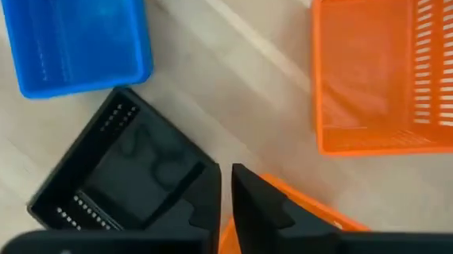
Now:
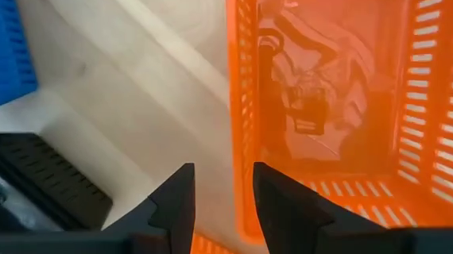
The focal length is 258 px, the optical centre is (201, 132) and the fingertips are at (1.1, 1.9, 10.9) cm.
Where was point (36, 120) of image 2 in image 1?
[150, 96]
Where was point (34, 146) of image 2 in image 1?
[150, 110]
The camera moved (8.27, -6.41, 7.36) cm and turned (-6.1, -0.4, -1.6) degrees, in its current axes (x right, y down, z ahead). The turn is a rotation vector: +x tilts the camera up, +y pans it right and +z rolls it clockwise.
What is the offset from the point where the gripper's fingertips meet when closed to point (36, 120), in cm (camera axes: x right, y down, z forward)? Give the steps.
In image 1: (150, 96)
Lens distortion: small
With the camera's turn undone = (150, 96) rotated by (6.1, 0.4, 1.6) degrees = (152, 66)
Disparity in x = 152 - 36 = 116 px
Pixels from centre = 152 - 201 = -49 px
Depth = (focal length * move right - pixels from centre * move ahead) / disparity = (258 * 8.27 - (-49) * 7.36) / 116 = (2133.66 - (-360.64)) / 116 = 2494.3 / 116 = 21.5 cm
Right of the camera ~ -13.9 cm
Down from the camera ~ -1.0 cm
Offset = (right, down, depth) - fingertips = (-13.9, -1.0, 21.5) - (1.1, 1.9, 10.9) = (-15.0, -2.9, 10.6) cm
Between the fingers? no
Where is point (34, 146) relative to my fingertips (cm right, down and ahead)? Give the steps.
In image 1: (150, 110)
Lens distortion: small
With the camera's turn undone = (150, 110) rotated by (6.1, 0.4, 1.6) degrees = (152, 81)
Disparity in x = 152 - 34 = 118 px
Pixels from centre = 152 - 201 = -49 px
Depth = (focal length * move right - pixels from centre * move ahead) / disparity = (258 * 8.27 - (-49) * 7.36) / 118 = (2133.66 - (-360.64)) / 118 = 2494.3 / 118 = 21.1 cm
Right of the camera ~ -13.9 cm
Down from the camera ~ 1.1 cm
Offset = (right, down, depth) - fingertips = (-13.9, 1.1, 21.1) - (1.1, 1.9, 10.9) = (-15.0, -0.8, 10.2) cm
Between the fingers? no
